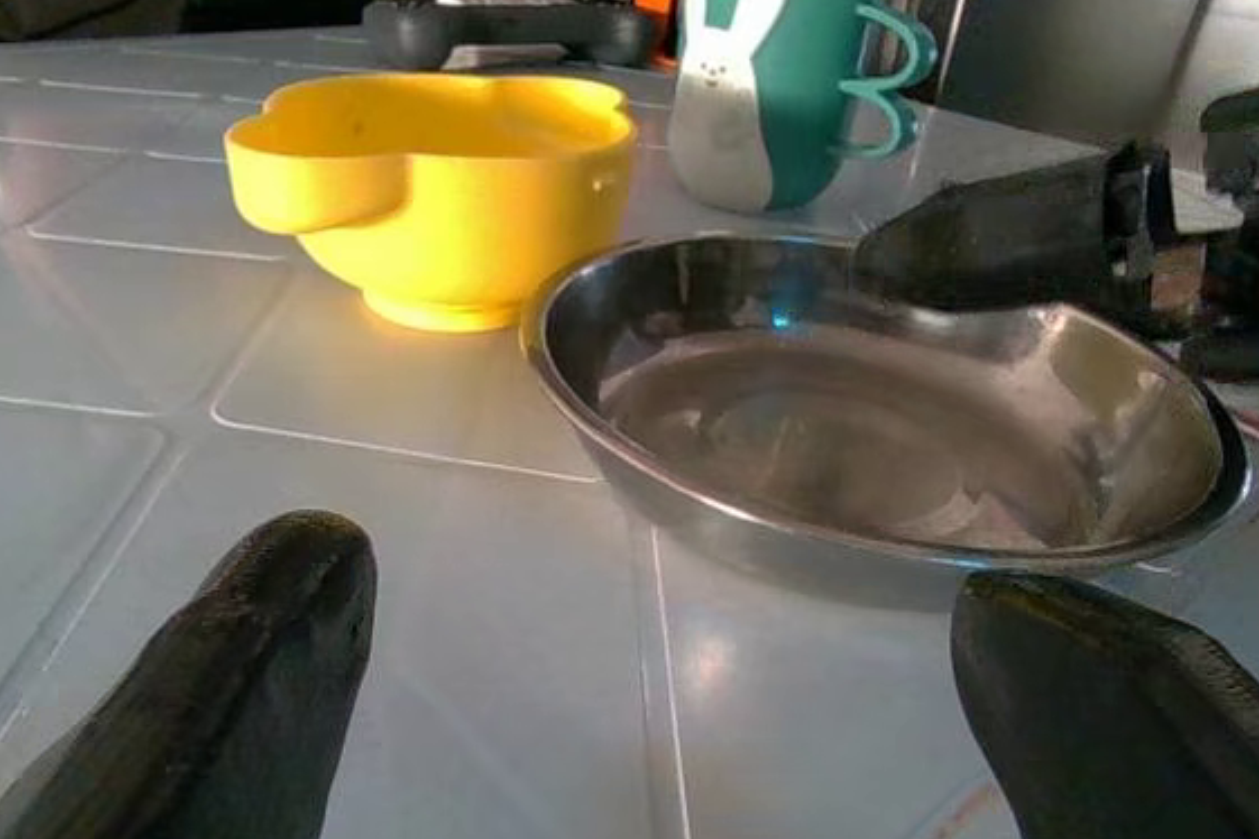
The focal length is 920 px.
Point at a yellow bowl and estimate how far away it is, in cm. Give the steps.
Pixel: (440, 191)
Edges: (236, 203), (625, 203)
Apparent size = 625 − 236 = 389 px
Actual size ≈ 10.3 cm
Depth = focal length × actual size ÷ apparent size = 920 × 10.3 ÷ 389 = 24.4 cm
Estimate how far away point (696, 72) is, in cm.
36.7
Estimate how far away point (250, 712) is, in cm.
6.7
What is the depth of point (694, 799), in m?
0.14
